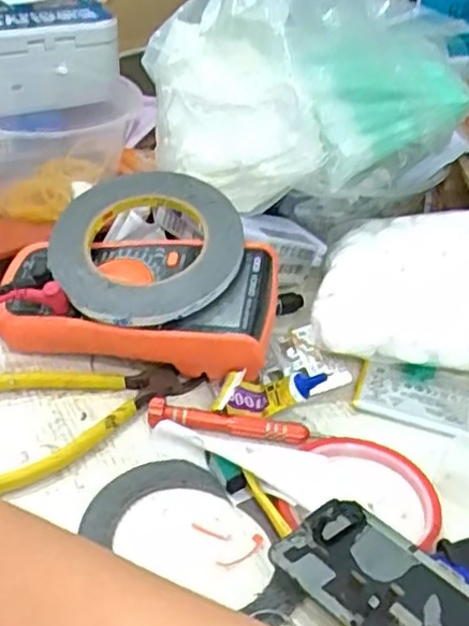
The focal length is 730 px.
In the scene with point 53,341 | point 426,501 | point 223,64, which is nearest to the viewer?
point 426,501

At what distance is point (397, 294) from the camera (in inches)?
19.53

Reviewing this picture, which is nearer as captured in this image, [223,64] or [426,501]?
[426,501]

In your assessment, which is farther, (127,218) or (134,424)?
(127,218)

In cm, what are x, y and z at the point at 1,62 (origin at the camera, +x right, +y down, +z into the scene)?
(-20.7, -22.2, 66.5)

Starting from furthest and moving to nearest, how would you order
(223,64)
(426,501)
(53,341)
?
(223,64) > (53,341) > (426,501)

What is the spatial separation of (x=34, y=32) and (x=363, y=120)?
323mm

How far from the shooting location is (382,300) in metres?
0.495

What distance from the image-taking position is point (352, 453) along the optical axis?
436mm

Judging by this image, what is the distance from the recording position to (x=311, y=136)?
1.708 feet

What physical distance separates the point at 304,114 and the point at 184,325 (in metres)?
0.171

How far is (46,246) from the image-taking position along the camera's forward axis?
50.4 centimetres

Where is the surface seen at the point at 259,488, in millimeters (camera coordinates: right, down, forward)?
(14, 97, 403)

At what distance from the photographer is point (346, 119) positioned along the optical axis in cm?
52.9

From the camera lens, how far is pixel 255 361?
453 millimetres

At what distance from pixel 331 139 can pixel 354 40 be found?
0.247 feet

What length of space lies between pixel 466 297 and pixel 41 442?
292 millimetres

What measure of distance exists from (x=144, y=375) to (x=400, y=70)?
0.931ft

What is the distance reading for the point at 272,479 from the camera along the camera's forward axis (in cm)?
40.3

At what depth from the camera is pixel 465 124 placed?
612 millimetres

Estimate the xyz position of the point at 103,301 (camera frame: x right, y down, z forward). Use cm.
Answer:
(-8.2, -0.7, 45.8)

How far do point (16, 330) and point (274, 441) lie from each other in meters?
0.181
